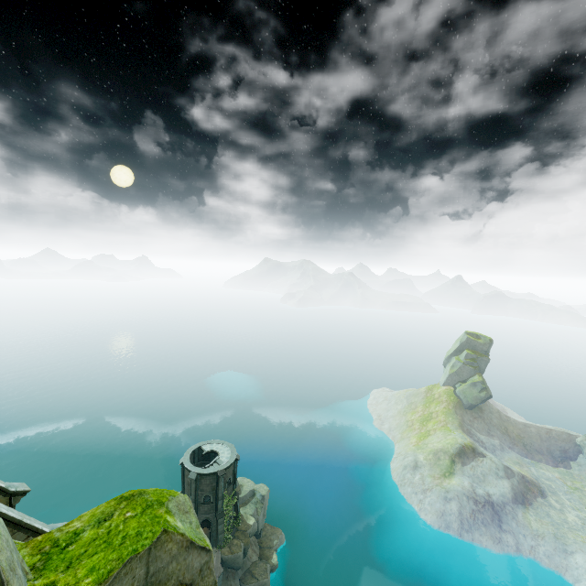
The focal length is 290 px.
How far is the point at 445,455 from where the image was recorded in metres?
55.9

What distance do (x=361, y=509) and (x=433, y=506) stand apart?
1316 centimetres

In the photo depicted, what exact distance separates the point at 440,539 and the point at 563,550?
16.3 m

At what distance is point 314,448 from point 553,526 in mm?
47972

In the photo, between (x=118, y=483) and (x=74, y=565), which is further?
(x=118, y=483)

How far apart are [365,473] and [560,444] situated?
42.6 m

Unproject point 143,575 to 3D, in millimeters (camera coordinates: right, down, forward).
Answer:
(-1809, 3414, 3541)

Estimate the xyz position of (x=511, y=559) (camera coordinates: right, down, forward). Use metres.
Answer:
(31.72, 38.77, 42.56)

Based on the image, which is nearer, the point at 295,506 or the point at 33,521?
the point at 33,521

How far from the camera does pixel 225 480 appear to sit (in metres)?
37.2

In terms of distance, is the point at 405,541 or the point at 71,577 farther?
the point at 405,541

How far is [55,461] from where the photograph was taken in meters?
71.0

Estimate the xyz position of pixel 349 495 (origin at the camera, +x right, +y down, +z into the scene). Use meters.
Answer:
(11.25, 40.51, 58.53)

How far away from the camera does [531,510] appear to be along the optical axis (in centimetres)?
4762

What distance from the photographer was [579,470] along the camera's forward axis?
191ft

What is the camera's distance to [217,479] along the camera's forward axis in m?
36.1

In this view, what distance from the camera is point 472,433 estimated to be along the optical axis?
63.6 meters

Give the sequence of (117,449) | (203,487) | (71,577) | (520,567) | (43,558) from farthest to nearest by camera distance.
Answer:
(117,449), (520,567), (203,487), (43,558), (71,577)

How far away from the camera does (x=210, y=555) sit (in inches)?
177

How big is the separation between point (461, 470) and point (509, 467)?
29.8 feet

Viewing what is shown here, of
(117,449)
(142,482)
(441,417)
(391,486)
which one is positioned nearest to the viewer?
(391,486)

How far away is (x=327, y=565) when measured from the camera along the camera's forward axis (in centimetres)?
4669

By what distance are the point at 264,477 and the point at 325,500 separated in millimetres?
16583
